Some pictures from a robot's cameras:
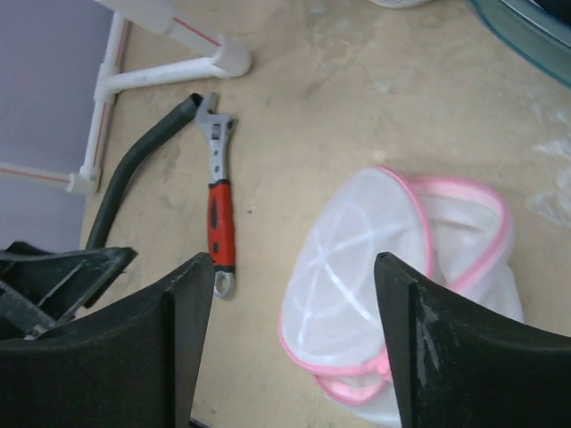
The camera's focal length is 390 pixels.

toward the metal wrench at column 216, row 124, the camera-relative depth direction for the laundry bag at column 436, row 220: farther
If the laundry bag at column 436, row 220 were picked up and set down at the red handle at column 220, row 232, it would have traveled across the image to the left.
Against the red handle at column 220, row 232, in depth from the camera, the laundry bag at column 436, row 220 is closer.
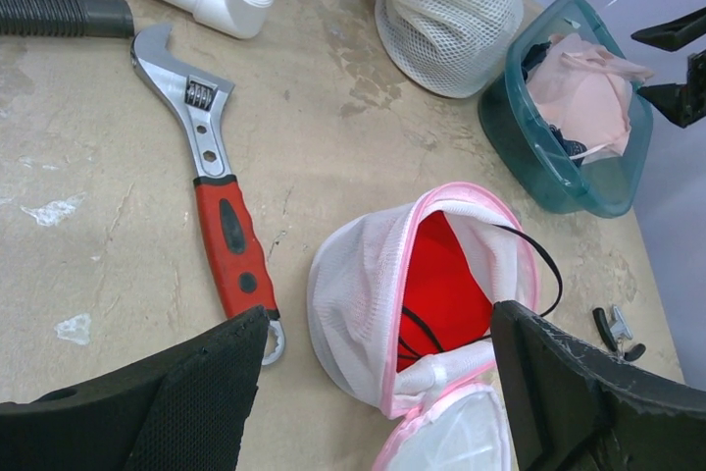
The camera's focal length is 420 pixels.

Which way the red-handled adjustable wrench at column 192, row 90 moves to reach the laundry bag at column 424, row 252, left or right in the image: right.
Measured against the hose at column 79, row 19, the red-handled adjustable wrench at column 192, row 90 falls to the right in the image.
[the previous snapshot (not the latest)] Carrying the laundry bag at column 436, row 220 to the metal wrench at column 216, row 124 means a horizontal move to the left in the frame.
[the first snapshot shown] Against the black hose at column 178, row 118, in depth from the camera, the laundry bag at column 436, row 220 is closer.
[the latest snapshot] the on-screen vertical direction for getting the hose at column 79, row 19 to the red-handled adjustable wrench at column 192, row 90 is down
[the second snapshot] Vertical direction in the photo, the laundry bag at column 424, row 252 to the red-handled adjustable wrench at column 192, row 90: up.
